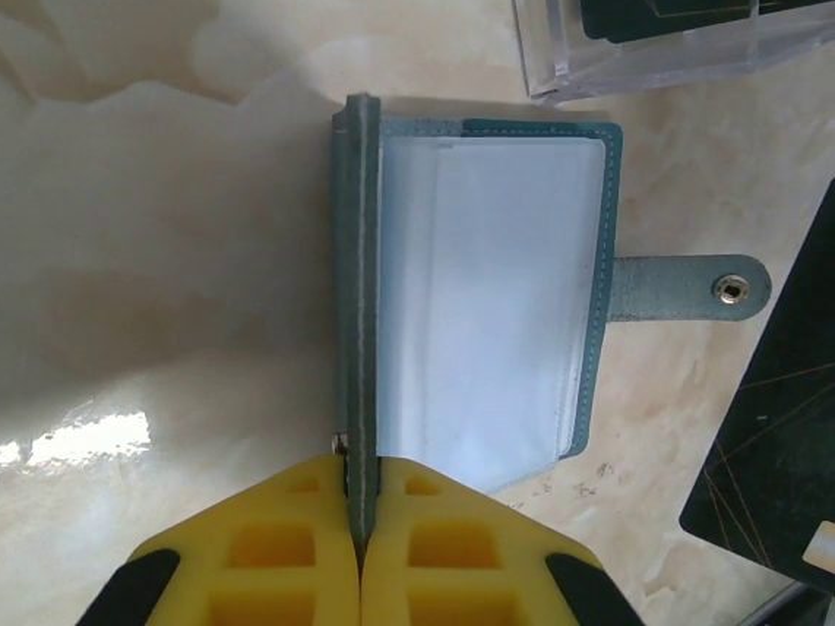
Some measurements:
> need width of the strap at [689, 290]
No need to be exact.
0.02 meters.
